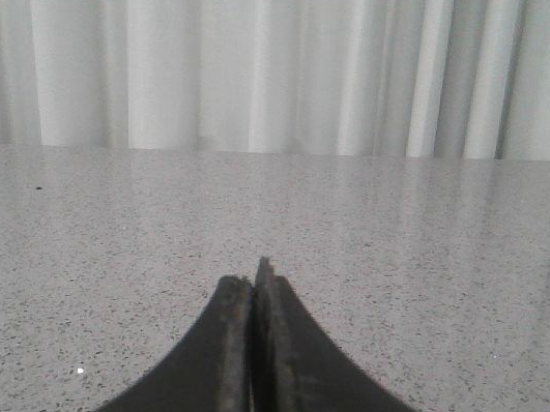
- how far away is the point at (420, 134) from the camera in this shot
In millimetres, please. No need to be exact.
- That's 752 mm.
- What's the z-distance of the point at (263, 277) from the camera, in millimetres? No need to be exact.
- That's 118 mm.
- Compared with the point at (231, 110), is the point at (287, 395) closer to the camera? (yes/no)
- Yes
